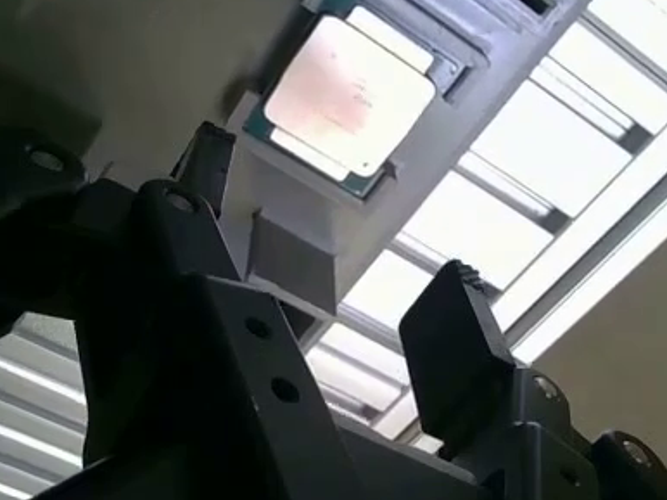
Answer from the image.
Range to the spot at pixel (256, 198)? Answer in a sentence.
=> Measured from the camera, the spot at pixel (256, 198) is 9 inches away.
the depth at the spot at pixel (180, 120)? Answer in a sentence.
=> Measured from the camera, the spot at pixel (180, 120) is 9 inches away.
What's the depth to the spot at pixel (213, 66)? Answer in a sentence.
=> The estimated depth of the spot at pixel (213, 66) from the camera is 8 inches.
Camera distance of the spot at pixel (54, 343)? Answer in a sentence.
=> Measured from the camera, the spot at pixel (54, 343) is 11 inches away.
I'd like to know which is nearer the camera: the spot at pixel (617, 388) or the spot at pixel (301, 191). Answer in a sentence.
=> Measured from the camera, the closer of the spot at pixel (617, 388) and the spot at pixel (301, 191) is the spot at pixel (301, 191).
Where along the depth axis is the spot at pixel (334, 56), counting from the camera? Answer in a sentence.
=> The spot at pixel (334, 56) has a depth from the camera of 8 inches.
